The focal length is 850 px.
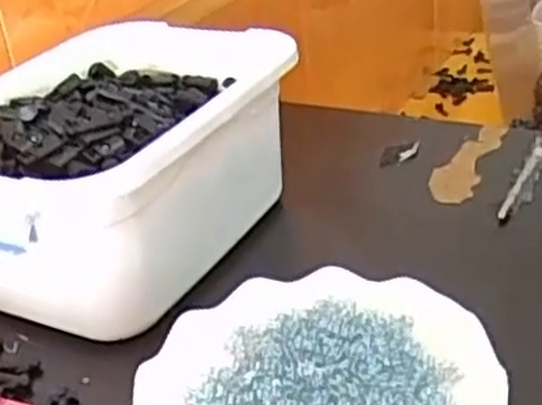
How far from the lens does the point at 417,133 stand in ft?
2.289

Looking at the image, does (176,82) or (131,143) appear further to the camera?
(176,82)

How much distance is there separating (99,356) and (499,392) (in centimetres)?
23.4

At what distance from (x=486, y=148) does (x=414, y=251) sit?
0.349 ft

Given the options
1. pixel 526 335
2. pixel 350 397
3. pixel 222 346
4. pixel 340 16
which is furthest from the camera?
pixel 340 16

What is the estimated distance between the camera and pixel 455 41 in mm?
1476

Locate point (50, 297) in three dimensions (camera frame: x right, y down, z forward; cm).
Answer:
(-13.4, 5.7, 52.0)

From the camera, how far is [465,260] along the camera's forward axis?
630mm

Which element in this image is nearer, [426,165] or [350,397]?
[350,397]

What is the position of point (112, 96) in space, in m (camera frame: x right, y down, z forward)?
(-0.109, -0.074, 0.587)

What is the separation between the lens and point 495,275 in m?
0.628

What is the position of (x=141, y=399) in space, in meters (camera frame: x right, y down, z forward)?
(-0.067, 0.101, 0.446)

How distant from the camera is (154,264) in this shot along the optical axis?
0.517 m

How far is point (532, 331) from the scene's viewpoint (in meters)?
0.629

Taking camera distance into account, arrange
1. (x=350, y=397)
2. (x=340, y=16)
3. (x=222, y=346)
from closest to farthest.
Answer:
(x=350, y=397), (x=222, y=346), (x=340, y=16)

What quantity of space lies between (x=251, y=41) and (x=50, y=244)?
0.738ft

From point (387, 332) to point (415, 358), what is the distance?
2.3 cm

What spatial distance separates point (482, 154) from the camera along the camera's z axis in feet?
2.172

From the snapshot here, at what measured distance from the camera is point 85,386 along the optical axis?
49.5cm

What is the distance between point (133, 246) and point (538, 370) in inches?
12.72

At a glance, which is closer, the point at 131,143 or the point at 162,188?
the point at 162,188

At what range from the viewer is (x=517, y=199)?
599 millimetres

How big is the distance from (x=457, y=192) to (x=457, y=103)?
686mm
